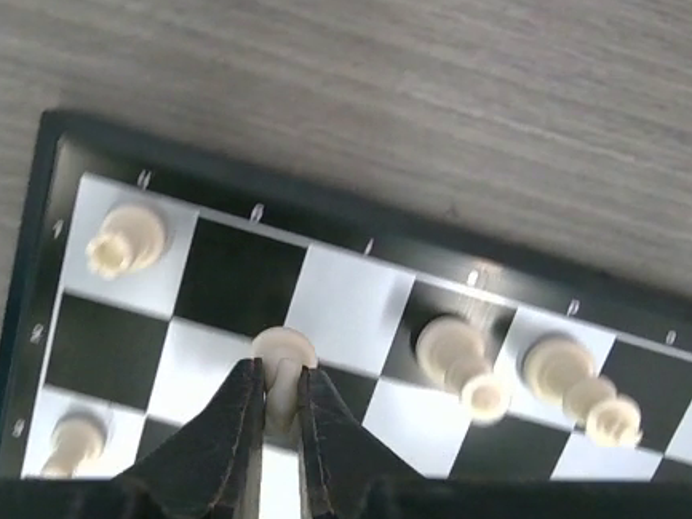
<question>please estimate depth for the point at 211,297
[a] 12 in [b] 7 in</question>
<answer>[b] 7 in</answer>
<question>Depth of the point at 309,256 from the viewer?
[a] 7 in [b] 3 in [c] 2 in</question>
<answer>[a] 7 in</answer>
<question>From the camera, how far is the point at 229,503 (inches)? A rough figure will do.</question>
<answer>3 in</answer>
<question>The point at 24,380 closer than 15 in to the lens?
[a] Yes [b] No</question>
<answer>[a] Yes</answer>
